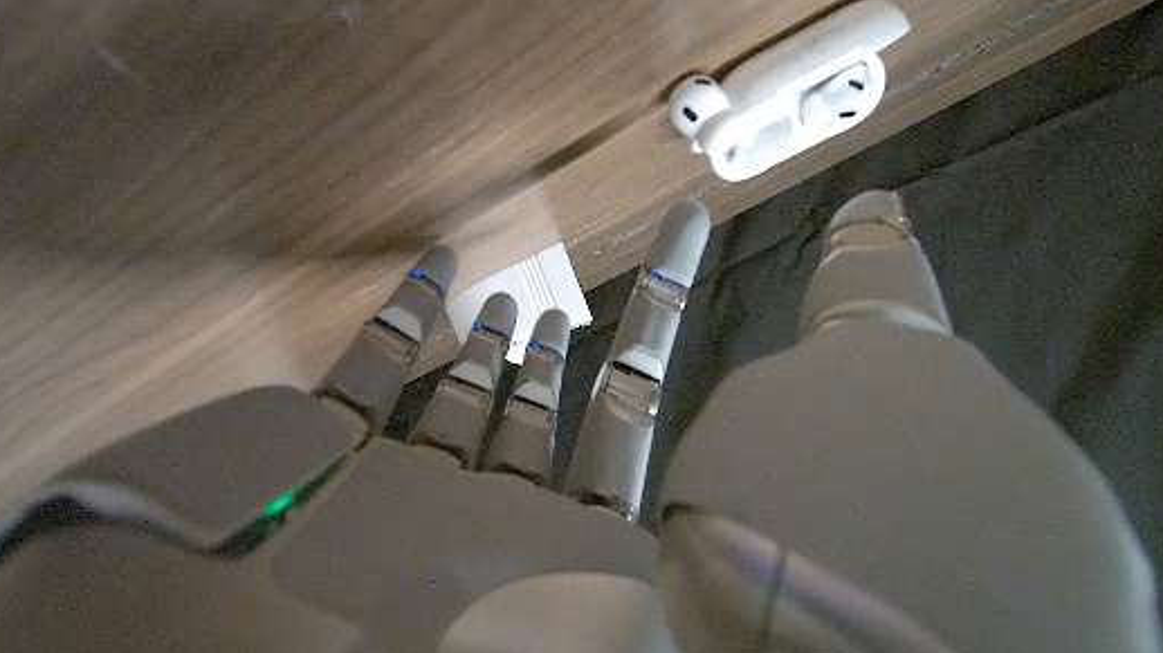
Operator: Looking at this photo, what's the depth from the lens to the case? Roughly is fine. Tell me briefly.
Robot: Roughly 15 cm from the viewpoint.
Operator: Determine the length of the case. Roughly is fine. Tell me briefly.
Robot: around 7 cm
